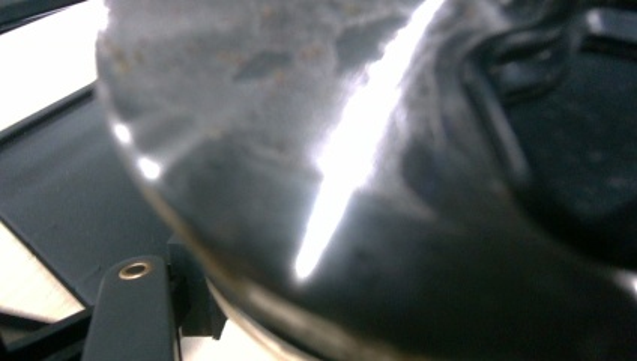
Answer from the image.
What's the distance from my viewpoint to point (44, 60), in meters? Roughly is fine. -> 0.30 m
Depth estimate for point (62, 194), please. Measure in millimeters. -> 233 mm
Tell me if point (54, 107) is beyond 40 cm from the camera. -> No
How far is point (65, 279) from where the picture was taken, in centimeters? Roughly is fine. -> 20 cm
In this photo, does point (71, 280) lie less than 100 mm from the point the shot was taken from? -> No
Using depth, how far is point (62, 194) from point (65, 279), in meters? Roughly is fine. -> 0.07 m
